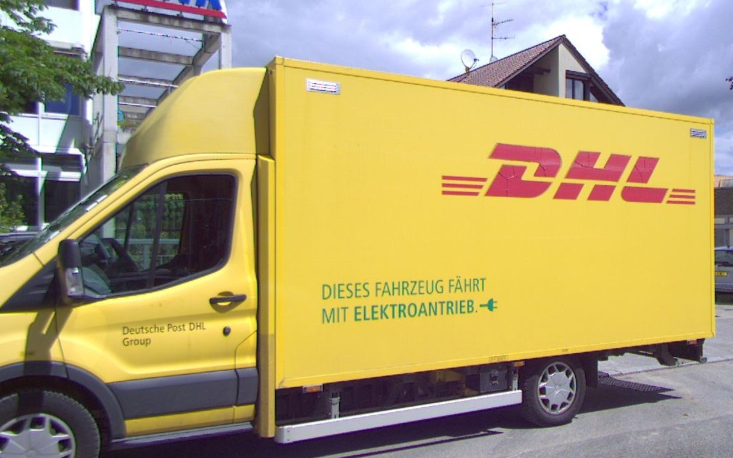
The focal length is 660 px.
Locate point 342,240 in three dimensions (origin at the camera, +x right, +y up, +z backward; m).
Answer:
(-0.16, -0.08, -4.68)

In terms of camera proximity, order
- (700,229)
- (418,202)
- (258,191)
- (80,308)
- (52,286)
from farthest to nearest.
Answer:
(700,229), (418,202), (258,191), (80,308), (52,286)

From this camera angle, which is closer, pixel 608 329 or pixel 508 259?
pixel 508 259

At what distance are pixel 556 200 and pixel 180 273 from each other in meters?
3.11

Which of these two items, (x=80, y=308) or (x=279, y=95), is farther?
(x=279, y=95)

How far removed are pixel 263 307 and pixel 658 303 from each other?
386cm

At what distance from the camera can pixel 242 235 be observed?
4.50m

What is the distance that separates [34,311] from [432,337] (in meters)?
2.61

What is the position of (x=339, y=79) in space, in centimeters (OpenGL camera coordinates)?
(-19, 101, -469)

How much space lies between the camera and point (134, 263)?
432cm

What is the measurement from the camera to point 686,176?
625 centimetres

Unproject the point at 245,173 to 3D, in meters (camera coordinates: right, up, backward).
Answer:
(-0.81, 0.36, -4.55)

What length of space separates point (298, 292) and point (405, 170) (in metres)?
1.19

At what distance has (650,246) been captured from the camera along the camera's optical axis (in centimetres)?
604

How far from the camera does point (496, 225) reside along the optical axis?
5.26 metres

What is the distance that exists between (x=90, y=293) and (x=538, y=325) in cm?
338

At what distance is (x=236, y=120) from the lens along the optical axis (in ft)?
15.0

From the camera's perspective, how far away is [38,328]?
398 centimetres

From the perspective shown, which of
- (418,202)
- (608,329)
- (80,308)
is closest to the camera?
(80,308)

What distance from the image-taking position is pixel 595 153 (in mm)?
5746

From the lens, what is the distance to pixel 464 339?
5110mm

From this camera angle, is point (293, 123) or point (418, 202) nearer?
point (293, 123)

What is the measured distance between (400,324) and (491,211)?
46.4 inches
